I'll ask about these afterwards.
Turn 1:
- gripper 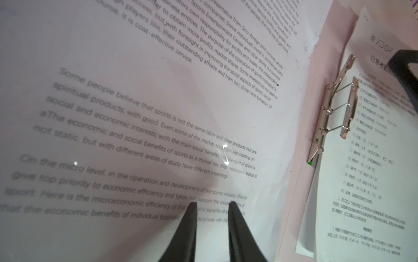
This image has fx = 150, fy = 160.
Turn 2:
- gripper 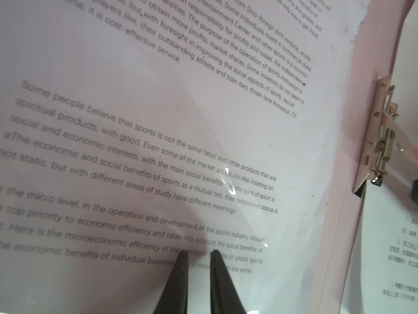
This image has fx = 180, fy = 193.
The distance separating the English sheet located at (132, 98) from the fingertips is 85 mm.
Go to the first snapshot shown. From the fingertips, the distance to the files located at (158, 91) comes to 82 mm.
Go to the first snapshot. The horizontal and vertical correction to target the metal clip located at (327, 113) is 143 mm right and 24 mm up.
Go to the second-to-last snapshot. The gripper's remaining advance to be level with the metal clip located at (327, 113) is 101 mm.
